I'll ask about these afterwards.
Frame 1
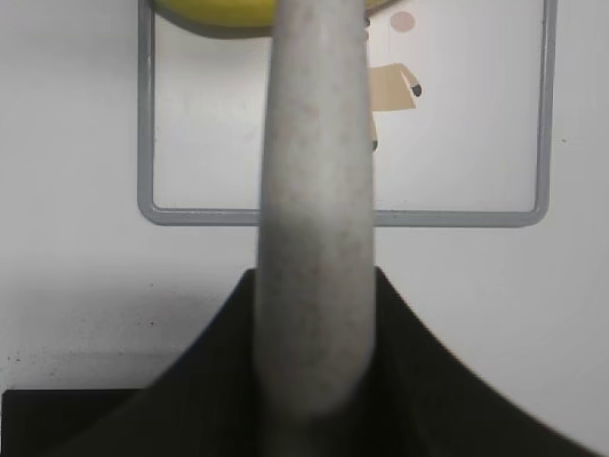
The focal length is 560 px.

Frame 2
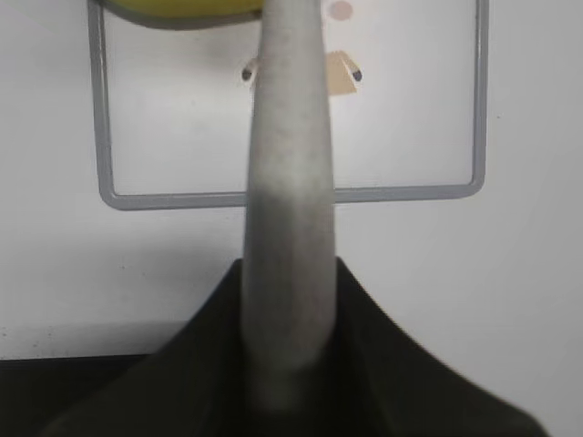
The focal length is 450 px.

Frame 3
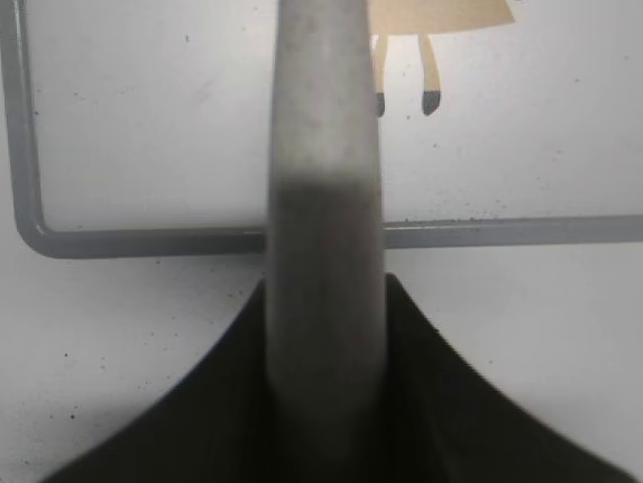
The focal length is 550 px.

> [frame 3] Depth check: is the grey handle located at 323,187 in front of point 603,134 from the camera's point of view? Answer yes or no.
yes
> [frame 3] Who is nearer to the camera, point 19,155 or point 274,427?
Closer: point 274,427
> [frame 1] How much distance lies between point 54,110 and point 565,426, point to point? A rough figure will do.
Best guess: 33 centimeters.
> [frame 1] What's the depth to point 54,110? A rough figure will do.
29 centimeters.
